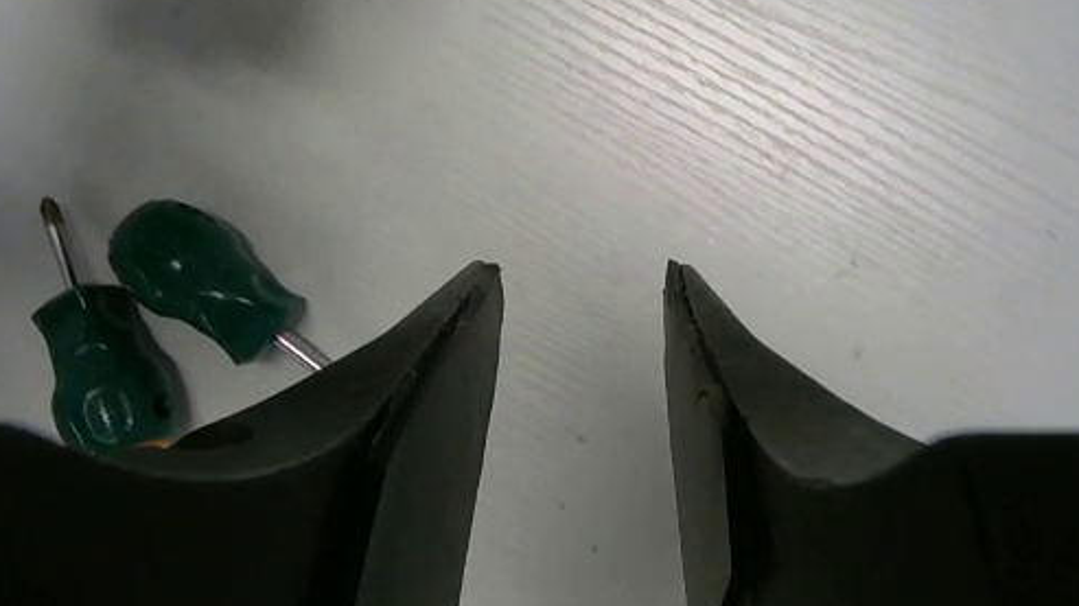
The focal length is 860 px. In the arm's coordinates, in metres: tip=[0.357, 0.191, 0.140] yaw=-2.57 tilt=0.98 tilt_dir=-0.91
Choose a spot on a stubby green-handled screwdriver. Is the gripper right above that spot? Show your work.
Stubby green-handled screwdriver: at (182, 259)
Spot straight below the gripper: (652, 275)
Offset right in the image ≈ -0.144 m
Offset up in the image ≈ 0.003 m
Image right, in the arm's axes = (cos(yaw), sin(yaw)) = (cos(-2.57), sin(-2.57)) = (-0.841, -0.541)
Image up, in the arm's axes = (-sin(yaw), cos(yaw)) = (0.541, -0.841)
Move = offset right · image right + offset up · image up = -0.144 · (-0.841, -0.541) + 0.003 · (0.541, -0.841) = (0.123, 0.075) m
Goal = tip + move = (0.357, 0.191) + (0.123, 0.075) = (0.480, 0.266) m
Length of the move = √(0.123² + 0.075²) = 0.144 m
Lined up (within 0.02 m)? 0.144 ≥ 0.02, so no
